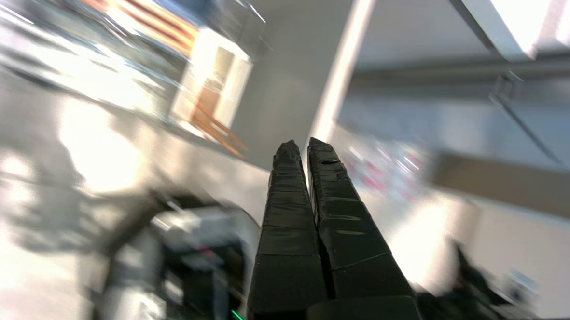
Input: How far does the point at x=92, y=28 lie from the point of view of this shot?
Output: approx. 44.7 cm
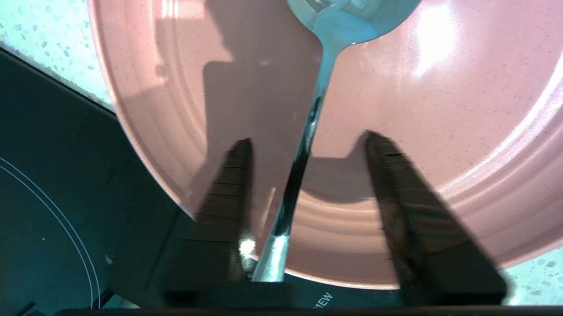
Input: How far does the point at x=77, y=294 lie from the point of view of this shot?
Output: approx. 22.3 cm
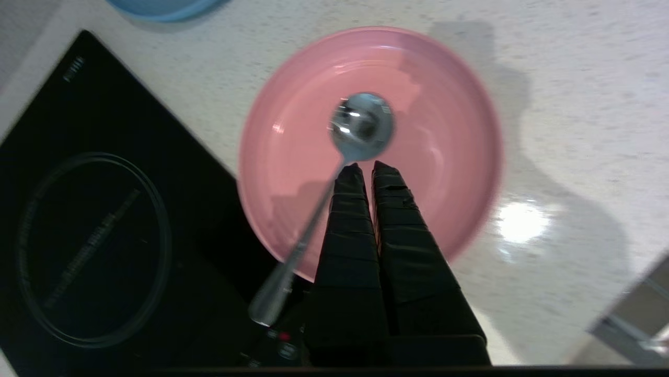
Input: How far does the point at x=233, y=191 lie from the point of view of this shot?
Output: approx. 30.2 cm
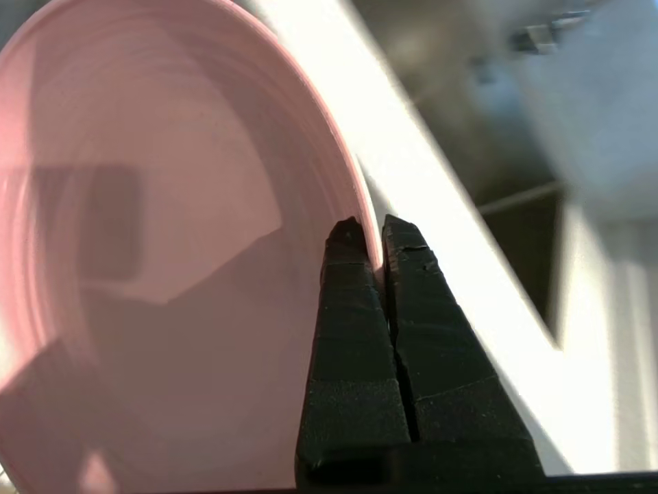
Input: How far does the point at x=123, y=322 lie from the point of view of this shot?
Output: approx. 17.5 cm
